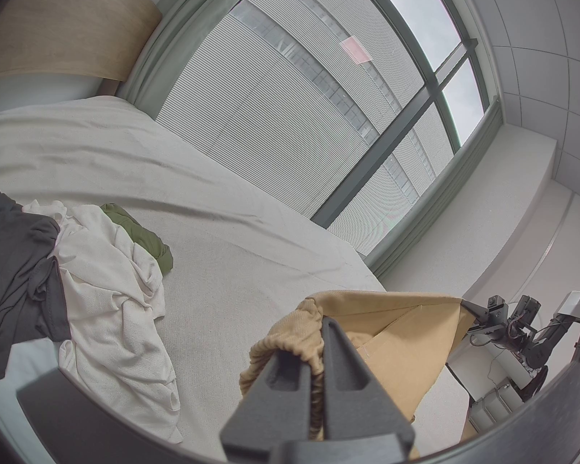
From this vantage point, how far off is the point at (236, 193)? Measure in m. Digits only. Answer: 0.810
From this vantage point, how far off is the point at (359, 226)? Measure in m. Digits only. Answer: 1.624
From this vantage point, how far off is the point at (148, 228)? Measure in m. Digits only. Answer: 0.334
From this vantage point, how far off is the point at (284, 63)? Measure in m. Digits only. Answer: 0.875
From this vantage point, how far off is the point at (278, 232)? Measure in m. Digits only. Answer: 0.775
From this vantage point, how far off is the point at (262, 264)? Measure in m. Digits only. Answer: 0.519
